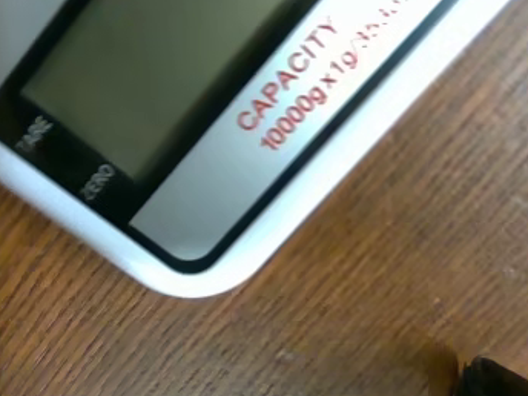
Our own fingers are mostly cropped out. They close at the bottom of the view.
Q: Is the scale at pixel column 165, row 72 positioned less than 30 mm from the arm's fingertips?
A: No
